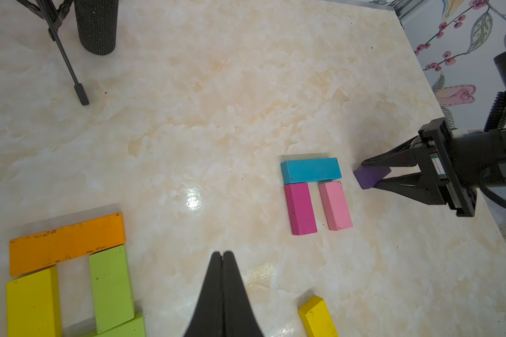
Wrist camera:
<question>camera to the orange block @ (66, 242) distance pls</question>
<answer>Approx. 18.8 cm</answer>
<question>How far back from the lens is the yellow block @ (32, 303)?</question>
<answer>Approx. 16.9 cm</answer>
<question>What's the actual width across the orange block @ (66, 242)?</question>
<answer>Approx. 2.8 cm</answer>
